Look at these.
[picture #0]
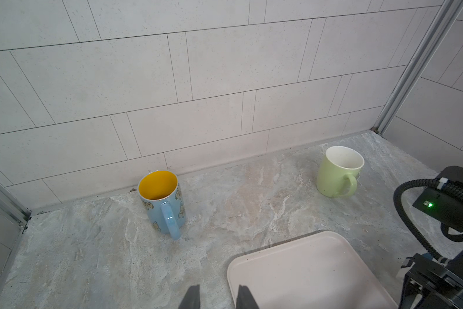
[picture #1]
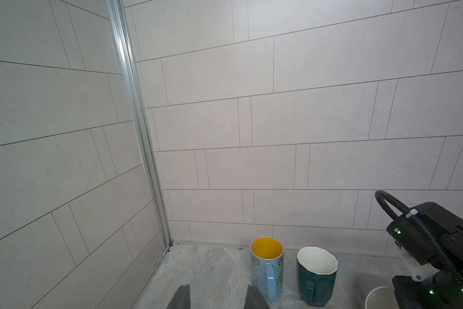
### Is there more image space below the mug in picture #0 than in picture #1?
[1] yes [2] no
[1] yes

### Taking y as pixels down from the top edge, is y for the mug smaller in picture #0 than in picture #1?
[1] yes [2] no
[1] yes

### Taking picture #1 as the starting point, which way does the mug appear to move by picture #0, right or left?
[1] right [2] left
[2] left

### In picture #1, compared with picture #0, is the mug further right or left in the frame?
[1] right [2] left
[1] right

